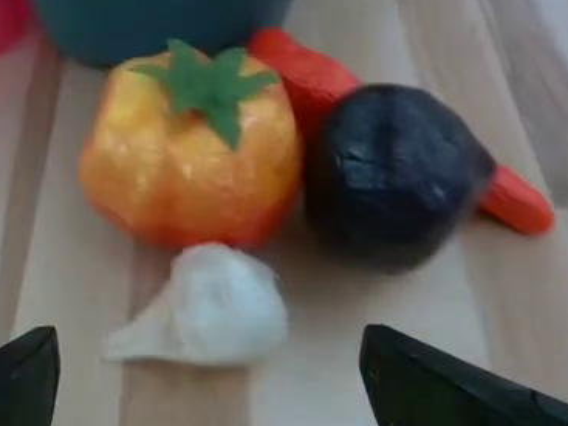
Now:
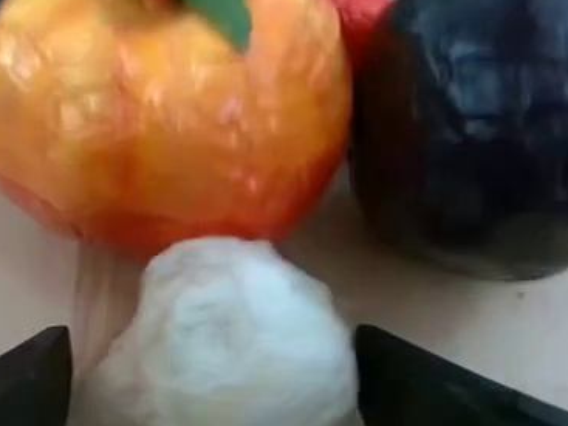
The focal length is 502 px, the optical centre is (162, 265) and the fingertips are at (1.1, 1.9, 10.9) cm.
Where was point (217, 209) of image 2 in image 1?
[218, 230]
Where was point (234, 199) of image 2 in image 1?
[227, 225]
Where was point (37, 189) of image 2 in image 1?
[120, 214]
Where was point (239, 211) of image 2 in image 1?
[230, 231]
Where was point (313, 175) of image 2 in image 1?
[273, 212]
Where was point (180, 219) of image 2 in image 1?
[197, 233]
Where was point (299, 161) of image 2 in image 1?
[264, 206]
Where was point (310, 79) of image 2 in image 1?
[273, 161]
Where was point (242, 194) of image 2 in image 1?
[232, 223]
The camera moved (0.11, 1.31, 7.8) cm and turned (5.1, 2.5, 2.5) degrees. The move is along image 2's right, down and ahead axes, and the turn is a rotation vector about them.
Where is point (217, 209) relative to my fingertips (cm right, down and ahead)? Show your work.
Same point in image 1: (218, 230)
Lens distortion: small
Corrected for the turn = (218, 230) rotated by (-5.1, -2.5, -2.5) degrees = (195, 273)
Disparity in y = 273 − 209 = 64 px
Pixels from centre = 273 − 265 = 8 px
Depth = (focal length × move down − pixels from centre × move ahead) / disparity = (502 × 1.31 − 8 × 7.8) / 64 = (657.62 − 62.4) / 64 = 595.22 / 64 = 9.3 cm
Right of the camera = (x − centre x) × depth / focal length = (217 − 162) × 9.3 / 502 = 1.0 cm
Down from the camera = (y − centre y) × depth / focal length = (209 − 265) × 9.3 / 502 = -1.0 cm
Offset = (right, down, depth) − fingertips = (1.0, -1.0, 9.3) − (1.1, 1.9, 10.9) = (-0.1, -2.9, -1.6) cm
If I closed now, would that point be between the fingertips? no
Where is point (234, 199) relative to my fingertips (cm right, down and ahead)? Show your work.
Same point in image 1: (227, 225)
Lens distortion: small
Corrected for the turn = (227, 225) rotated by (-5.1, -2.5, -2.5) degrees = (204, 268)
Disparity in y = 268 − 199 = 69 px
Pixels from centre = 268 − 265 = 3 px
Depth = (focal length × move down − pixels from centre × move ahead) / disparity = (502 × 1.31 − 3 × 7.8) / 69 = (657.62 − 23.4) / 69 = 634.22 / 69 = 9.2 cm
Right of the camera = (x − centre x) × depth / focal length = (234 − 162) × 9.2 / 502 = 1.3 cm
Down from the camera = (y − centre y) × depth / focal length = (199 − 265) × 9.2 / 502 = -1.2 cm
Offset = (right, down, depth) − fingertips = (1.3, -1.2, 9.2) − (1.1, 1.9, 10.9) = (0.2, -3.1, -1.7) cm
If I closed now, would that point be between the fingertips? no
